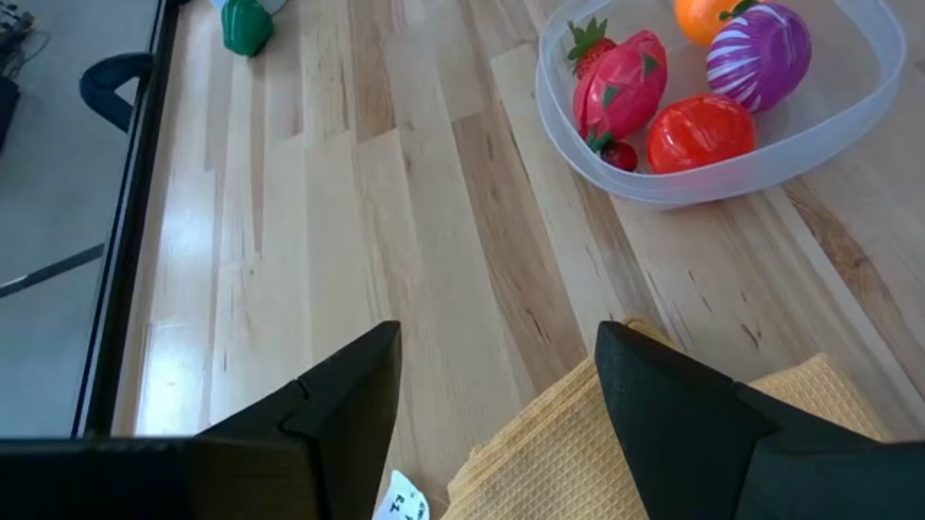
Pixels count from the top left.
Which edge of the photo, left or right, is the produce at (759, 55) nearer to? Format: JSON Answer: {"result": "right"}
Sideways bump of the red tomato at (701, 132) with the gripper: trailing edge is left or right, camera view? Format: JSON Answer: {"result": "left"}
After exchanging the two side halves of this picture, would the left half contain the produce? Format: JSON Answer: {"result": "yes"}
